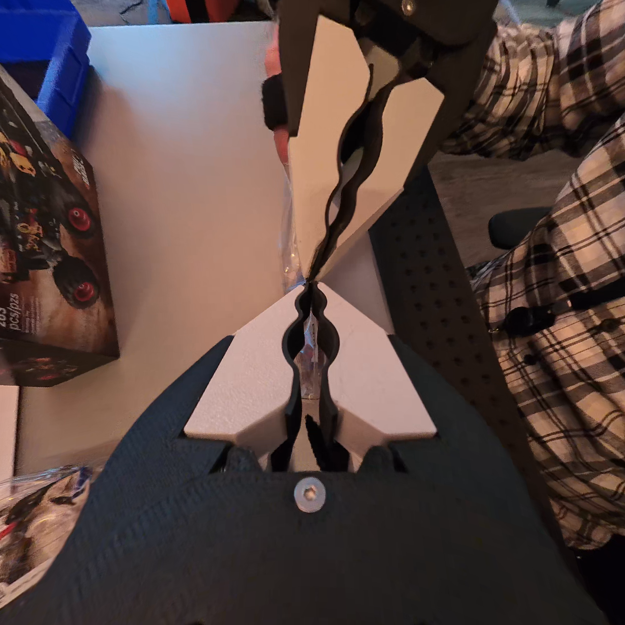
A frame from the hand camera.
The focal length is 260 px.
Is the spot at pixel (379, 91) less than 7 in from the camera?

Yes.

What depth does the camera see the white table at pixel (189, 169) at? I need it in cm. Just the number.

34.7

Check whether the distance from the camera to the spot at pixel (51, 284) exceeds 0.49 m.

No.

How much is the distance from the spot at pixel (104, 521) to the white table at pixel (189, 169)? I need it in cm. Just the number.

39.6

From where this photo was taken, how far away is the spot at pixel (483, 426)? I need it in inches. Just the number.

2.6

